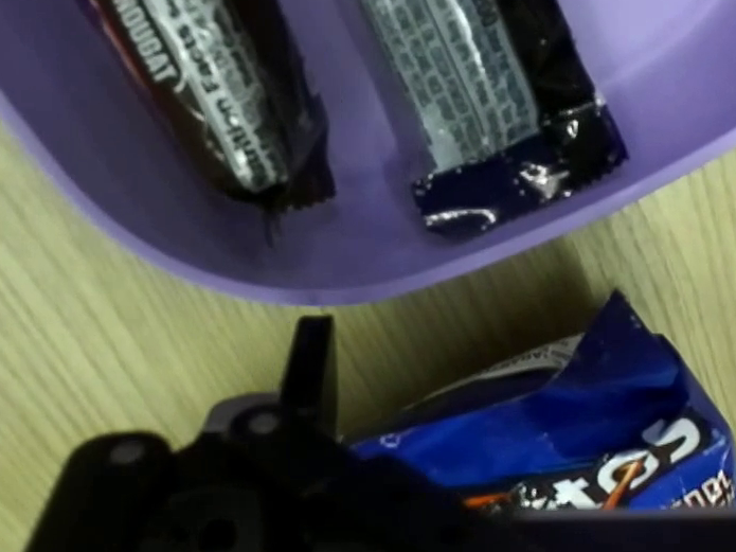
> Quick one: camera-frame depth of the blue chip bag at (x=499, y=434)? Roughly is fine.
0.17 metres
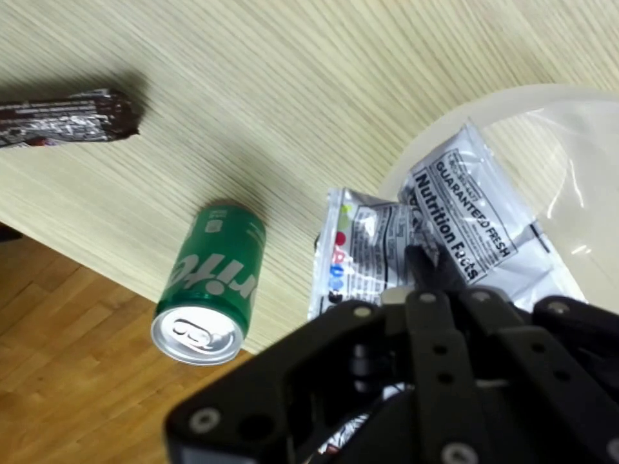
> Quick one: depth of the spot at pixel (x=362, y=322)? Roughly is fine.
0.12 metres
